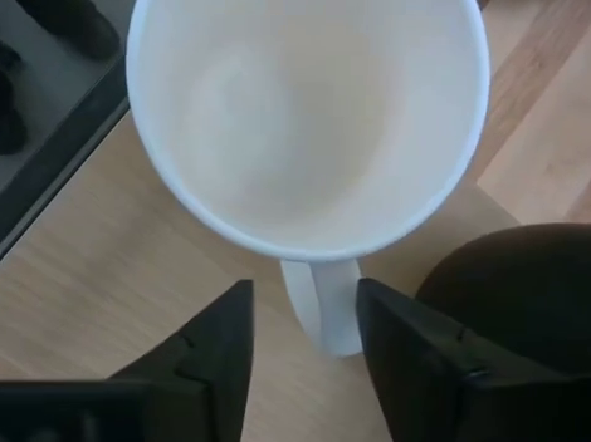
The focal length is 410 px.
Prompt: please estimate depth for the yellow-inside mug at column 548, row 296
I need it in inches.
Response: 4.6

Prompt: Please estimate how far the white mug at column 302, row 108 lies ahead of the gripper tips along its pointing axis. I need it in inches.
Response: 1.4

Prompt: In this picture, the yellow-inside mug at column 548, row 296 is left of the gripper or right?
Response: right

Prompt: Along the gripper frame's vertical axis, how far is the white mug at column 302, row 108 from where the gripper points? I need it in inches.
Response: up 1.7

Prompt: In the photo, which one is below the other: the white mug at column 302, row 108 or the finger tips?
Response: the finger tips

